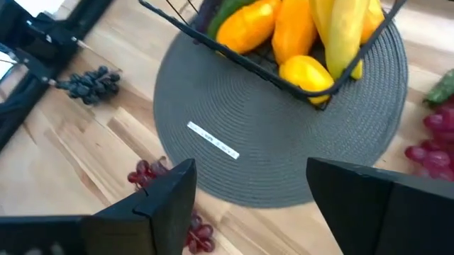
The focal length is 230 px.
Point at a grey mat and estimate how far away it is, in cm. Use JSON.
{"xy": [284, 142], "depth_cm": 30.8}
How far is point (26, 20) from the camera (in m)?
0.450
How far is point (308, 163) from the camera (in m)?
0.104
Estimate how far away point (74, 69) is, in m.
0.506
